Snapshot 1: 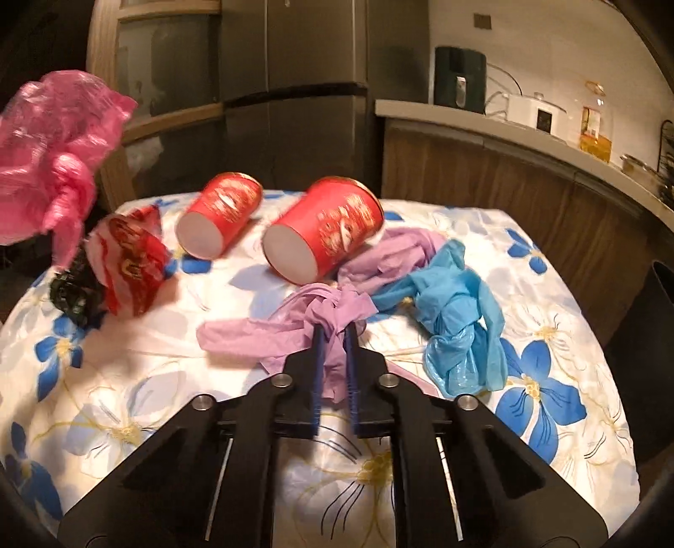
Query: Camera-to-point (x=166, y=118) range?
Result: 30.4 inches.
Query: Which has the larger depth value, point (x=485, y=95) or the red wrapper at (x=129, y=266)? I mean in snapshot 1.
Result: Point (x=485, y=95).
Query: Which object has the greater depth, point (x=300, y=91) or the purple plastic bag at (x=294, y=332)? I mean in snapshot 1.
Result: Point (x=300, y=91).
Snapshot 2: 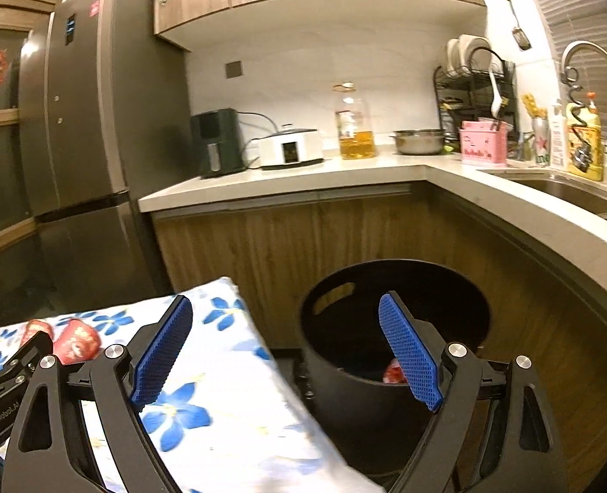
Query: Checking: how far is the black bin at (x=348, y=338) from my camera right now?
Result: 15.5 inches.
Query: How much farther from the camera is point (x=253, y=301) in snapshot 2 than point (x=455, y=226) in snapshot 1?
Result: 25.2 inches.
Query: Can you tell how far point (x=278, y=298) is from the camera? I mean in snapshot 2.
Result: 37.2 inches.
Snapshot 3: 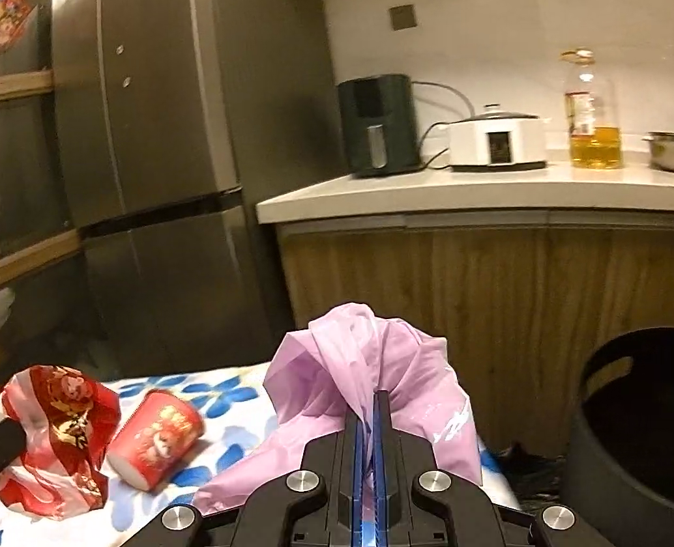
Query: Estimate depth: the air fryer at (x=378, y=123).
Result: 41.3 inches.
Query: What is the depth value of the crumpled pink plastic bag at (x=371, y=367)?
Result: 4.9 inches.
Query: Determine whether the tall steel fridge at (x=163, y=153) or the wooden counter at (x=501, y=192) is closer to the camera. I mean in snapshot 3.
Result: The wooden counter.
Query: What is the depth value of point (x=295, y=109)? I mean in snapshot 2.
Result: 46.4 inches.
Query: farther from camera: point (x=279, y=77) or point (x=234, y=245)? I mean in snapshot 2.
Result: Point (x=279, y=77).
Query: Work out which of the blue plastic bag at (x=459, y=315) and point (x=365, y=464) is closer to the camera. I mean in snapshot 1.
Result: Point (x=365, y=464).
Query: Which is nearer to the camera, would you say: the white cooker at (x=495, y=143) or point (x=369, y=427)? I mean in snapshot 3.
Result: Point (x=369, y=427).
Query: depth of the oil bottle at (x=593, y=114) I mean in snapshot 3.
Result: 32.4 inches.
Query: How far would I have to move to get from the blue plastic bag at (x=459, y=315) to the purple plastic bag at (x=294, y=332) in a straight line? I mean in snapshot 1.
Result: 3.6 inches.
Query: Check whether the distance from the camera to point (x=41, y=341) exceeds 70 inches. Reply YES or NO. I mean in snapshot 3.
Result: NO.
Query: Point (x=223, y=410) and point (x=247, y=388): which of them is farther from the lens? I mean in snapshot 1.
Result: Point (x=247, y=388).
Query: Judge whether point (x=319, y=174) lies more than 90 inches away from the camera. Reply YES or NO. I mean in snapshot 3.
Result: NO.
